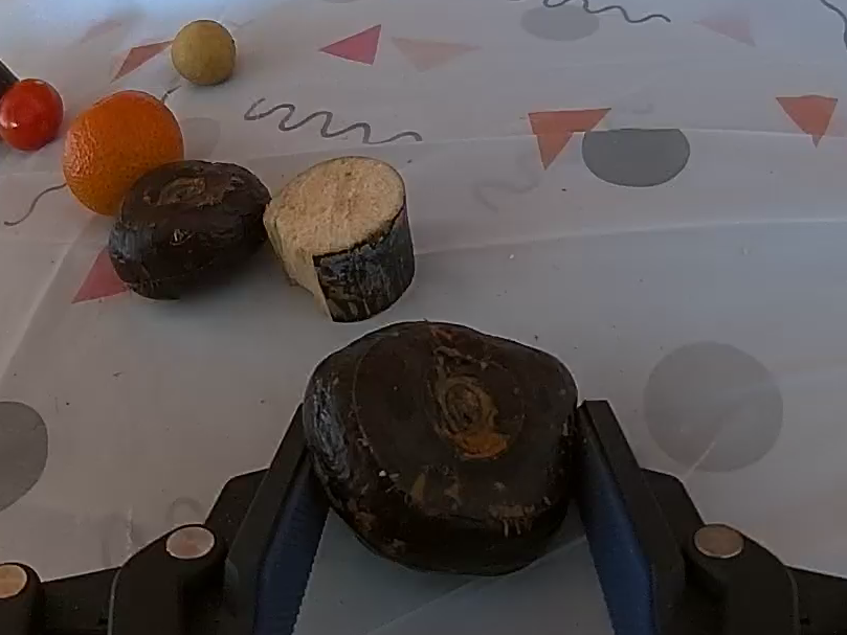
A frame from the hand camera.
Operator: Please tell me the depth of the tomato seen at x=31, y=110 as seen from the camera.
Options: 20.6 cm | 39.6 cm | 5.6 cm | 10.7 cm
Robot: 20.6 cm
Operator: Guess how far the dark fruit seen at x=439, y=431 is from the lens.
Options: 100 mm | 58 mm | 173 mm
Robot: 100 mm
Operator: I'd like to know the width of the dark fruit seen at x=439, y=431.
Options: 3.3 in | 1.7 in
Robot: 1.7 in
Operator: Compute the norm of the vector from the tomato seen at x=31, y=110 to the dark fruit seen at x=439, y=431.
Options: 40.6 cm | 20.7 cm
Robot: 20.7 cm
